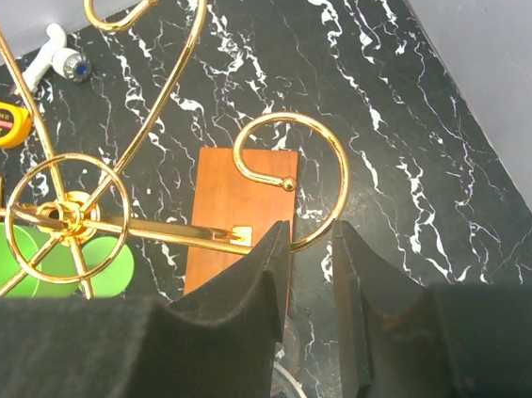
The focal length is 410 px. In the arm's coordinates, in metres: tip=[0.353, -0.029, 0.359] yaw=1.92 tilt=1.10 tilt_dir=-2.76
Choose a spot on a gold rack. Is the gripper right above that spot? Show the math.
Gold rack: pixel (72, 223)
Spot straight below the gripper: (332, 256)
Gap right in the image ≈ -0.112 m
Gap up in the image ≈ 0.007 m
Image right, in the arm's axes = (cos(yaw), sin(yaw)) = (cos(1.92), sin(1.92)) = (-0.342, 0.940)
Image up, in the arm's axes = (-sin(yaw), cos(yaw)) = (-0.940, -0.342)
Move = gap right * image right + gap up * image up = -0.112 * (-0.342, 0.940) + 0.007 * (-0.940, -0.342) = (0.032, -0.108) m
New position = tip + move = (0.353, -0.029) + (0.032, -0.108) = (0.385, -0.137) m
Distance to move = sqrt(0.032^2 + (-0.108)^2) = 0.113 m
Lined up (within 0.02 m)? 0.113 >= 0.02, so no
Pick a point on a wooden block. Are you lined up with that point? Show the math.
Wooden block: pixel (236, 200)
Spot straight below the gripper: (332, 256)
Gap right in the image ≈ -0.111 m
Gap up in the image ≈ 0.065 m
Image right, in the arm's axes = (cos(yaw), sin(yaw)) = (cos(1.92), sin(1.92)) = (-0.342, 0.940)
Image up, in the arm's axes = (-sin(yaw), cos(yaw)) = (-0.940, -0.342)
Move = gap right * image right + gap up * image up = -0.111 * (-0.342, 0.940) + 0.065 * (-0.940, -0.342) = (-0.023, -0.127) m
New position = tip + move = (0.353, -0.029) + (-0.023, -0.127) = (0.330, -0.156) m
Distance to move = sqrt((-0.023)^2 + (-0.127)^2) = 0.129 m
Lined up (within 0.02 m)? 0.129 >= 0.02, so no
